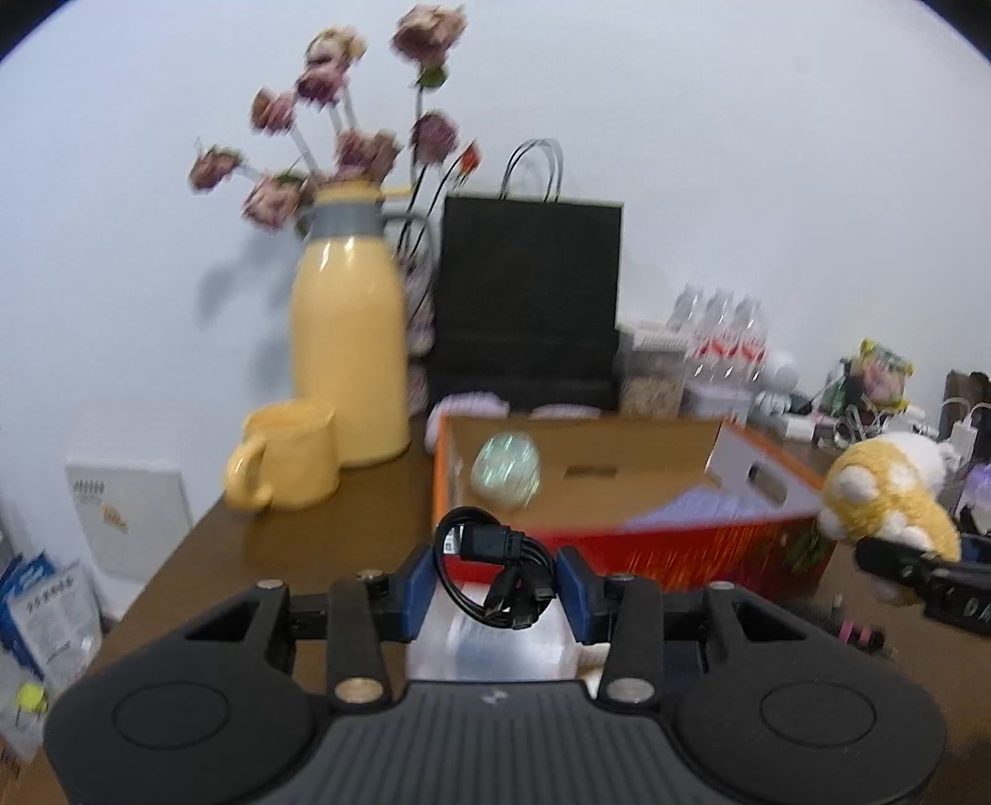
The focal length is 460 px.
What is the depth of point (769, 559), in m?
0.291
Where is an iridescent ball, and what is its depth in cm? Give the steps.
Location: (505, 470)
Edges: (494, 503), (524, 433)
Span in the image = √((524 - 494)² + (503 - 433)²) = 76 px
Physical span ≈ 6.8 cm
Depth = focal length × physical span / span in the image = 460 × 6.8 / 76 = 41.2 cm
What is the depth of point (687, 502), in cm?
42.5
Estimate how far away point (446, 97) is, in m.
0.575
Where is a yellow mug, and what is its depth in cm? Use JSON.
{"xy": [287, 462], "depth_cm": 38.8}
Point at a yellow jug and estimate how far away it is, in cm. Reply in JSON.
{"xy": [347, 346], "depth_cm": 45.3}
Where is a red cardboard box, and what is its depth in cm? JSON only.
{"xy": [651, 547], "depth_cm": 27.1}
